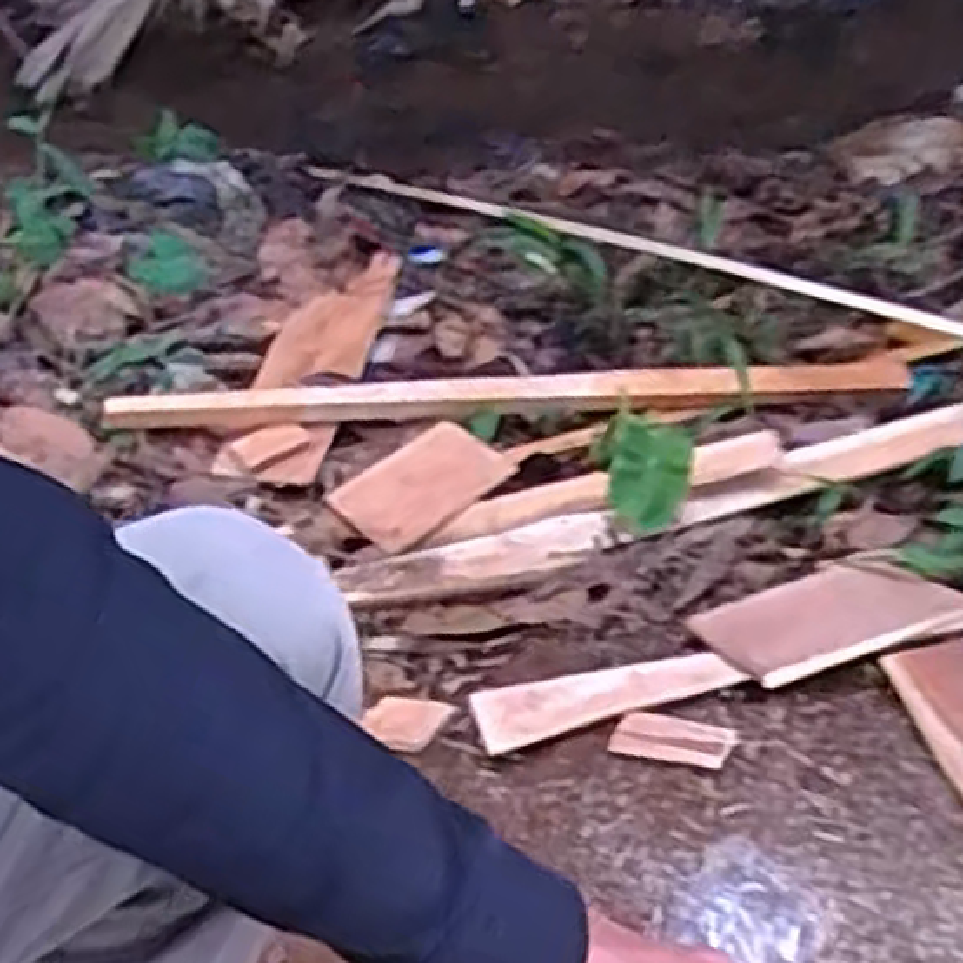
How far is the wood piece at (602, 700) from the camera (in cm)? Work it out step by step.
Edge pixels: (476, 727), (715, 654)
Real size ≈ 17.3 cm
Size in pixels = √((715 − 476)² + (727 − 654)²) = 250 px
Focal length ≈ 1280 px
Distance from the camera = focal length × real size / size in pixels = 1280 × 17.3 / 250 = 88.6 cm
